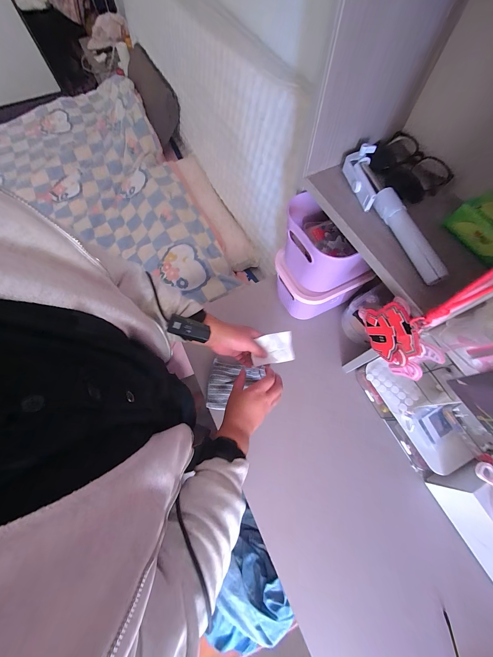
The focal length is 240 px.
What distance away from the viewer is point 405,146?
1.381ft

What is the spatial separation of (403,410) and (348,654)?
1.379 ft

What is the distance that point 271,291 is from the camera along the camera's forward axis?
68.2cm

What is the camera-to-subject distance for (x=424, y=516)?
48.3 cm

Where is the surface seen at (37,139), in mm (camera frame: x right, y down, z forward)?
(-1085, -985, 1242)

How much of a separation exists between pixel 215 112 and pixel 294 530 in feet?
4.175

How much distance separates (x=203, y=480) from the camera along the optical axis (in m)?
0.345

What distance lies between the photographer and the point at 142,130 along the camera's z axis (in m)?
1.134

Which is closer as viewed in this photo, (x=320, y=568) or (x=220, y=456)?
(x=220, y=456)

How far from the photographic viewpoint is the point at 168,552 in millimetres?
268

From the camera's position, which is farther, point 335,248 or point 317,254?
point 335,248

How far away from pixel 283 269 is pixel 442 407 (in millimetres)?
424

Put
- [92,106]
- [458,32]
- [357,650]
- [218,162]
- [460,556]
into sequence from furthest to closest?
[92,106]
[218,162]
[460,556]
[357,650]
[458,32]

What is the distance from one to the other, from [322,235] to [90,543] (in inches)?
19.56

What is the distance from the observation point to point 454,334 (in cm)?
36.7

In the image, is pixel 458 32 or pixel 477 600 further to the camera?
pixel 477 600

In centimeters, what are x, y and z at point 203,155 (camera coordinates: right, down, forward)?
(-19.2, -77.0, 106.1)

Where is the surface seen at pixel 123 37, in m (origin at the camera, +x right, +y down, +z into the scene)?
(-0.814, -1.930, 1.584)

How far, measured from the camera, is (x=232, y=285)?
2.871 feet

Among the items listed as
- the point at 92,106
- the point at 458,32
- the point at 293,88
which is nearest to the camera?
the point at 458,32

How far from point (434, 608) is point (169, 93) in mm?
1888

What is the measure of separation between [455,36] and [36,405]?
59.1 cm

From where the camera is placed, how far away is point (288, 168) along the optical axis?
63.3 centimetres
